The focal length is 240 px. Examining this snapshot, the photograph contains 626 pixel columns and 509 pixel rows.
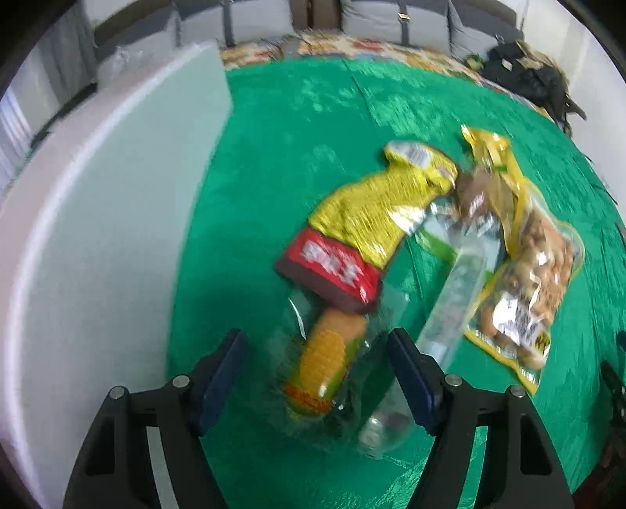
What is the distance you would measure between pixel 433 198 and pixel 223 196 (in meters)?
0.16

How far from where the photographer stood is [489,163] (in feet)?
0.53

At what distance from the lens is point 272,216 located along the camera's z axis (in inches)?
6.30

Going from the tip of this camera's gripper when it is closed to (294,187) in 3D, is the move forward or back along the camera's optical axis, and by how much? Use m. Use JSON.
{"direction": "forward", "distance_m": 0.041}

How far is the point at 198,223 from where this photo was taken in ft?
0.52

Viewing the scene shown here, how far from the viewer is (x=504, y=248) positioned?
13.8cm

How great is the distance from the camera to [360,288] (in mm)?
121

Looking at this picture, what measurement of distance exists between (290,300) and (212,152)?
165mm

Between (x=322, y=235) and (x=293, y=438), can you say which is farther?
(x=322, y=235)

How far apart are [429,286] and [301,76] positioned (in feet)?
1.11

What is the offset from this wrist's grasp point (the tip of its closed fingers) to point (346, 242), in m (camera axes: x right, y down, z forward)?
(0.017, -0.049, 0.002)

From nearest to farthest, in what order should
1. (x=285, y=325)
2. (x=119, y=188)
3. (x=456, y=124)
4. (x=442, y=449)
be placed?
(x=442, y=449), (x=119, y=188), (x=285, y=325), (x=456, y=124)

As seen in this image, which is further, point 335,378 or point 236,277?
point 236,277

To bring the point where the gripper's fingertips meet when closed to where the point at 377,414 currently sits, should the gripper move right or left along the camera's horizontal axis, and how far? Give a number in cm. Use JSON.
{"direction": "right", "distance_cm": 3.1}

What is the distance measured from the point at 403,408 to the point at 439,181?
0.506ft

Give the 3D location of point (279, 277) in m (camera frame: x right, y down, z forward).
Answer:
(-0.021, 0.005, 0.141)

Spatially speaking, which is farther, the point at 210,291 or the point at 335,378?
the point at 210,291

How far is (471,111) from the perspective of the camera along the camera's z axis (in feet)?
0.82

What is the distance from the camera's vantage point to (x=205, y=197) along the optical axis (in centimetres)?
17.0

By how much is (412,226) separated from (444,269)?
0.04 m

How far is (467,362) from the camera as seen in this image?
115 mm

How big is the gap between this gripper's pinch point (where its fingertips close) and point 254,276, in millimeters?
48

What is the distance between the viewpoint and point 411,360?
0.269 feet

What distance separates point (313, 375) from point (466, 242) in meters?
0.13

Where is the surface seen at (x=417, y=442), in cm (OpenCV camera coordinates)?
(5.5, 9.4, 9.7)

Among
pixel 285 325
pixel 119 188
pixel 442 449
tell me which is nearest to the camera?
pixel 442 449

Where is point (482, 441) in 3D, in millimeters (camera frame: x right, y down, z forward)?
(102, 106, 91)
